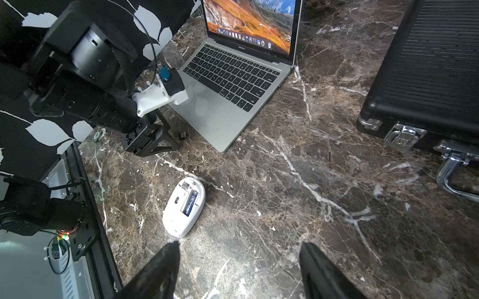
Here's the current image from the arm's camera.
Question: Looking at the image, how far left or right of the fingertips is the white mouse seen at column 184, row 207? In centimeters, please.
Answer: 9.1 left

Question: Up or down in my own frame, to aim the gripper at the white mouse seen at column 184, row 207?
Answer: down

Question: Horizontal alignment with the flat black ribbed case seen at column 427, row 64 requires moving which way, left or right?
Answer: right

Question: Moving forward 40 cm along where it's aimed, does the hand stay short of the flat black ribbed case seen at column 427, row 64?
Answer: No.

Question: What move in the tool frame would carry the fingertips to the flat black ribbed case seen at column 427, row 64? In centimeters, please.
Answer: 21.4 right, 8.8 up, 15.1 forward

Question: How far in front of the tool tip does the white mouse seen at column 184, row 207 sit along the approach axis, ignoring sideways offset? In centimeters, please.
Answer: 15.4

